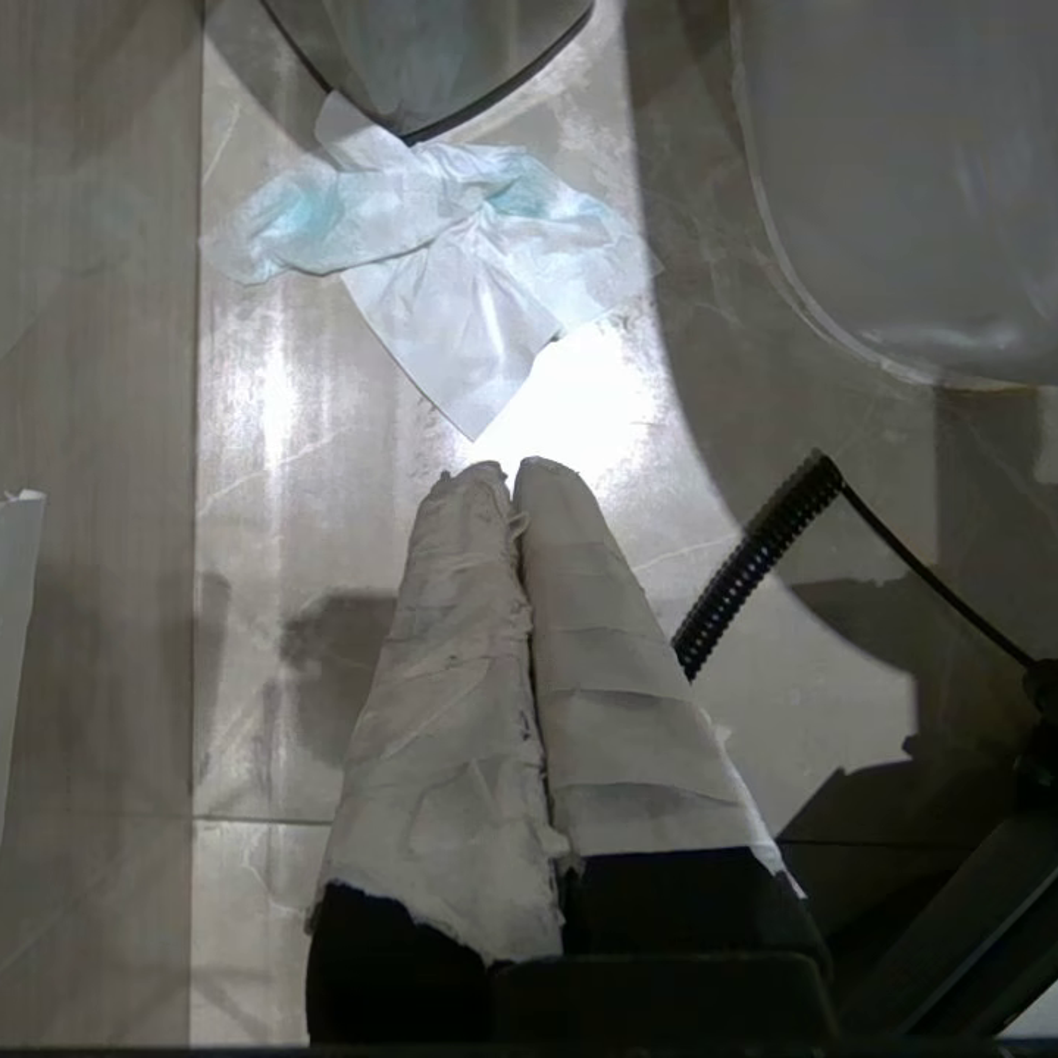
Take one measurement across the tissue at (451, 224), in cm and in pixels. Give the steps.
Actual size: about 14.0 cm
Opposite edges: (377, 334), (504, 147)
Size in pixels = sqrt((504 - 377)^2 + (334 - 147)^2) = 226 px
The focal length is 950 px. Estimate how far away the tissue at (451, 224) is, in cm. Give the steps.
Depth = focal length * actual size / size in pixels = 950 * 14.0 / 226 = 58.8 cm
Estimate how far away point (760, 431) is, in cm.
59.3
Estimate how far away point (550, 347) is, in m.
0.595
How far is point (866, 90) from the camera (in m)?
0.458
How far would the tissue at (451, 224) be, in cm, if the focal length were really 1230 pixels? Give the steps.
Depth = focal length * actual size / size in pixels = 1230 * 14.0 / 226 = 76.2 cm
